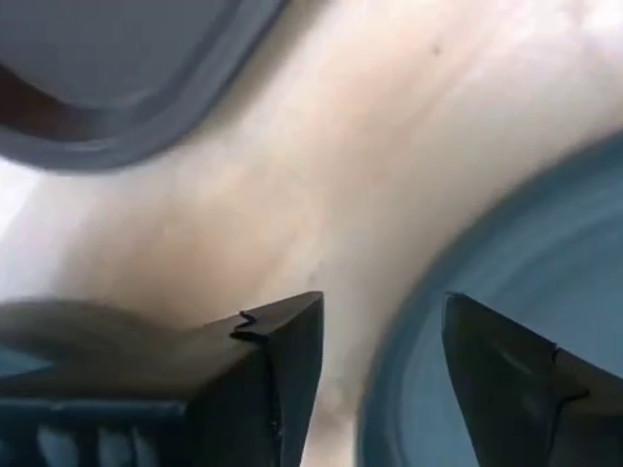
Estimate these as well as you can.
**Question:** i need the depth for the surface at (583, 203)
**Answer:** Around 152 millimetres.

**Question:** I'm wondering how far the surface at (517, 59) is from the surface at (438, 180).
**Answer:** Around 50 millimetres.

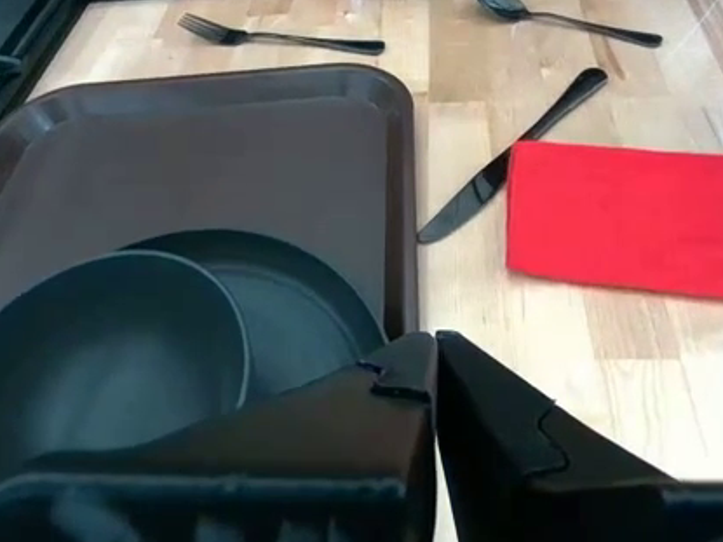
**Question:** i need the depth for the surface at (14, 445)
**Answer:** Around 270 millimetres.

**Question:** I'm wondering how far the surface at (243, 305) is from the surface at (14, 445).
**Answer:** Around 135 millimetres.

